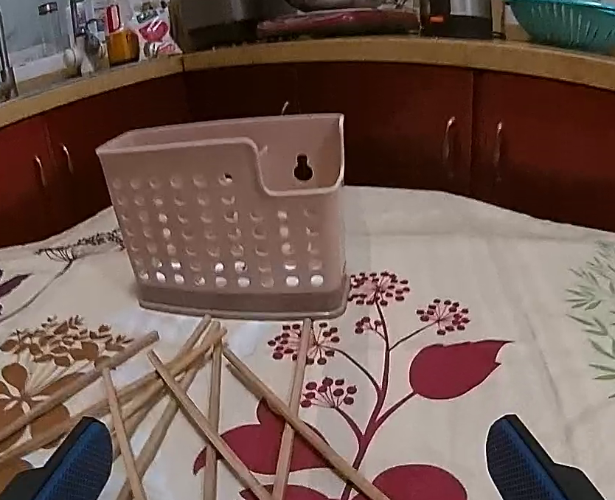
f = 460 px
Query: Judging from the image, how far is the point at [278, 148] from the point at [557, 113]? Measure in mm. No need to be exact.
Result: 458 mm
Query: Okay, how far behind the point at [278, 148] does the point at [227, 38] sit? Measure in mm. No need to be exact.
Result: 752 mm
Query: How much distance separates the camera from the point at [557, 113]? Measure in mm. No need to be exact.
Result: 569 mm
Query: How far from the camera would you say the point at [346, 316] is? Measure in mm. No need to be exact.
Result: 358 mm
Query: Which of these is closer to the viewer: the point at [333, 408] or the point at [386, 337]?
Result: The point at [333, 408]
